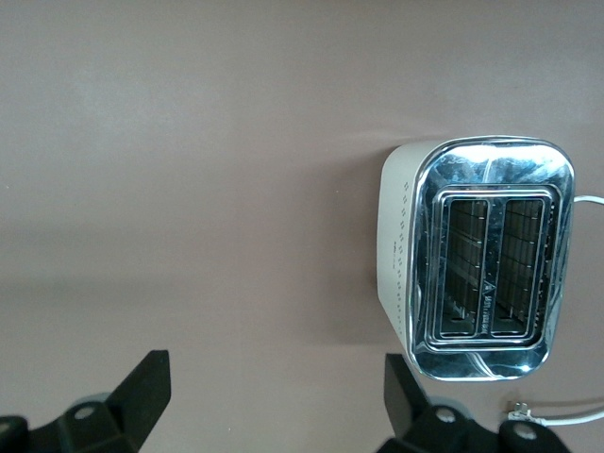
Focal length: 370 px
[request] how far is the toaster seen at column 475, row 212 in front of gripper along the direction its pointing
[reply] Approximately 201 mm
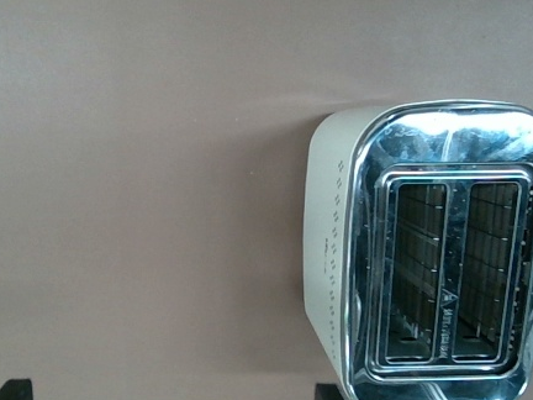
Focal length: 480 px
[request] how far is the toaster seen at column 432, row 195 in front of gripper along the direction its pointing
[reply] Approximately 197 mm
